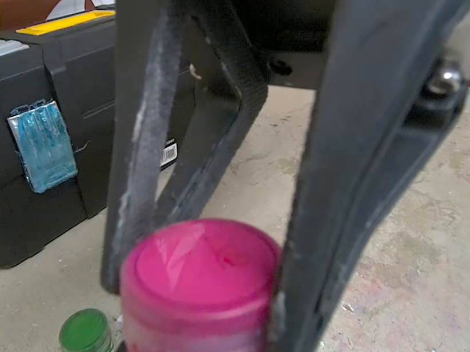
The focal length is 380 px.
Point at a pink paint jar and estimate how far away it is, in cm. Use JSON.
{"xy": [197, 276], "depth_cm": 6.8}
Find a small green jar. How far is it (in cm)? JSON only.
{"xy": [87, 343], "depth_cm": 25.9}
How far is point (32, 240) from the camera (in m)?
0.385
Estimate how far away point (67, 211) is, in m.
0.406
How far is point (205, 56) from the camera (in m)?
0.106
